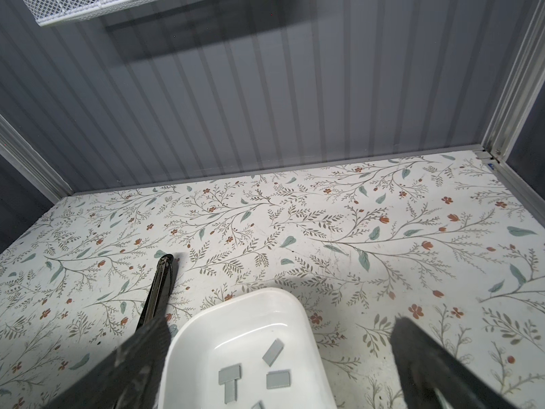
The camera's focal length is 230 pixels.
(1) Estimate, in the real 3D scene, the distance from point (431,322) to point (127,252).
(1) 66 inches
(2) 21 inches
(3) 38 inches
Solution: 2
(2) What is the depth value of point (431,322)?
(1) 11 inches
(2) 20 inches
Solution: 1
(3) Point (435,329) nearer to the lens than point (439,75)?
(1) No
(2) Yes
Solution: 2
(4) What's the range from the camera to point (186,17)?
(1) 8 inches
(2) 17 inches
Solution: 2
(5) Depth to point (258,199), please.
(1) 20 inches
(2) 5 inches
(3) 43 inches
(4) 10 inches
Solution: 1
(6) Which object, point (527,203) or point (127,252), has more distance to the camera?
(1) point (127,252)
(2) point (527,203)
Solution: 1
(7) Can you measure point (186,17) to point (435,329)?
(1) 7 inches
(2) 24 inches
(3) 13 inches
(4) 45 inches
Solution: 2
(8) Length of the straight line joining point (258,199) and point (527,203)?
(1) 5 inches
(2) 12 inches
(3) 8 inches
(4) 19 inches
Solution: 4
